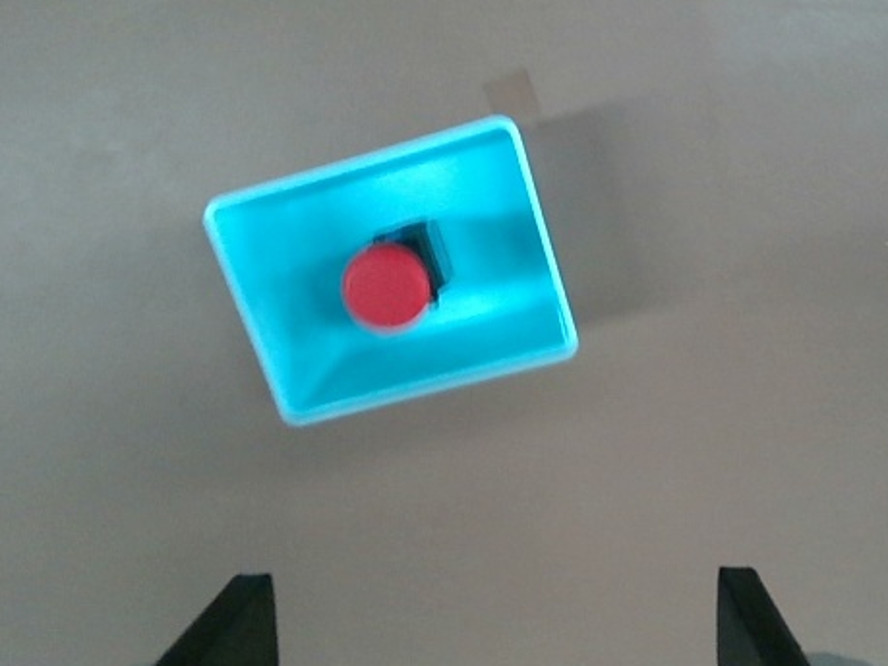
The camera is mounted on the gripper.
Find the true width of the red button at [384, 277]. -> ~3.8 cm
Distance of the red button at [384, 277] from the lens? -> ~32.2 cm
